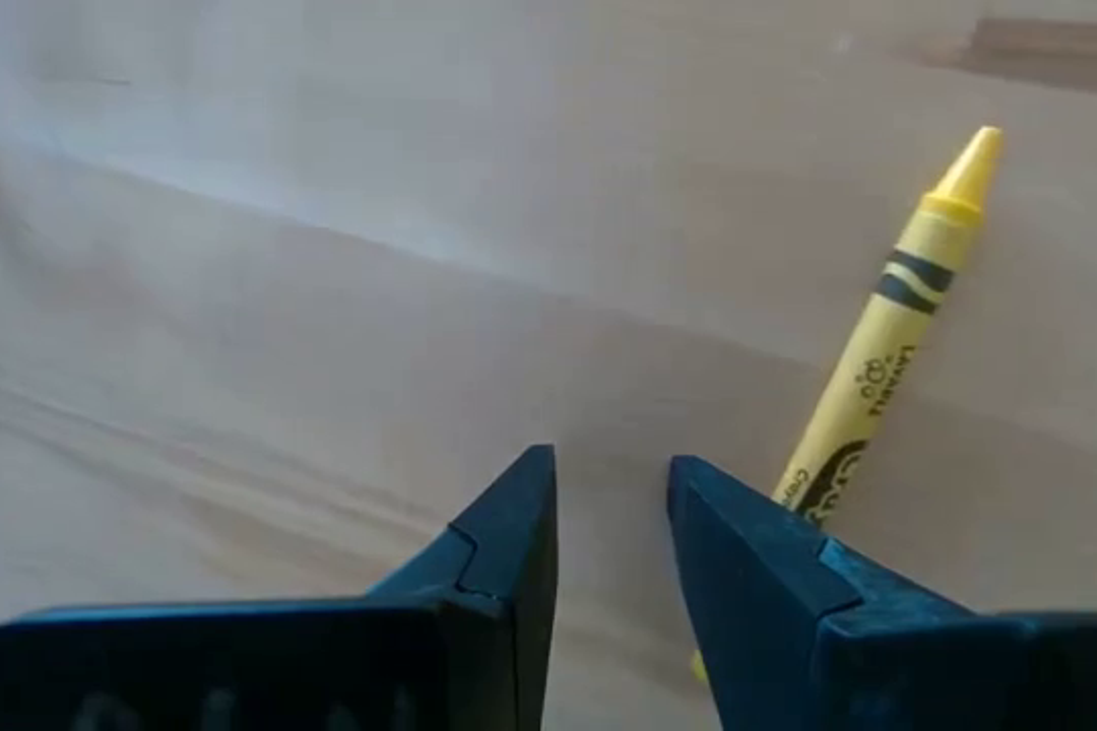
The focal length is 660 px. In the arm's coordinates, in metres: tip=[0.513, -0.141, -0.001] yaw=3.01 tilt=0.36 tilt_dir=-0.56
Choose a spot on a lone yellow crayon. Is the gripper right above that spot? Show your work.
Lone yellow crayon: at (884, 334)
Going straight down, the gripper lands at: (632, 475)
Offset right in the image ≈ 0.036 m
Offset up in the image ≈ 0.026 m
Image right, in the arm's axes = (cos(yaw), sin(yaw)) = (cos(3.01), sin(3.01)) = (-0.991, 0.131)
Image up, in the arm's axes = (-sin(yaw), cos(yaw)) = (-0.131, -0.991)
Move = offset right × image right + offset up × image up = 0.036 × (-0.991, 0.131) + 0.026 × (-0.131, -0.991) = (-0.039, -0.021) m
Goal = tip + move = (0.513, -0.141) + (-0.039, -0.021) = (0.474, -0.162) m
Distance to move = √((-0.039)² + (-0.021)²) = 0.044 m
Lined up (within 0.02 m)? 0.044 ≥ 0.02, so no
